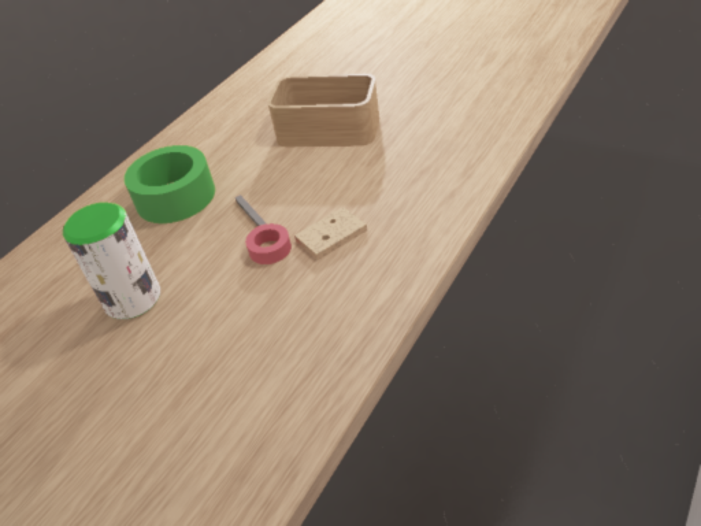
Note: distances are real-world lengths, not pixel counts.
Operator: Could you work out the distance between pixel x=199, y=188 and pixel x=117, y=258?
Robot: 19.9 cm.
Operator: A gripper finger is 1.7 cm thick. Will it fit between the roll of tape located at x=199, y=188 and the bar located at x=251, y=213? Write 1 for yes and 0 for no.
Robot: 1
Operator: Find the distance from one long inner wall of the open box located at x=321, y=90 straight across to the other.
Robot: 7.8 cm.
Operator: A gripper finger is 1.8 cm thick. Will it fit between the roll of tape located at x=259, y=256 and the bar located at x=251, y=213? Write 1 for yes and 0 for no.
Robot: 0
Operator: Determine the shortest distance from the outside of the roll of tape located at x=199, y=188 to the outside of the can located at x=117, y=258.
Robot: 10.3 cm.
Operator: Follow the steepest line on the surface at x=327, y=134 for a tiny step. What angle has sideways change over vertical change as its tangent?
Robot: 0 degrees.
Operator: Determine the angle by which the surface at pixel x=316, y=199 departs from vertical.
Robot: 90 degrees.
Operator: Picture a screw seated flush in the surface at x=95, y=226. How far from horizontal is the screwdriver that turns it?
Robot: 90 degrees.
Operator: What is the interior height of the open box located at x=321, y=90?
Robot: 6.0 cm.
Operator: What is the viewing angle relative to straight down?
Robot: 47 degrees.
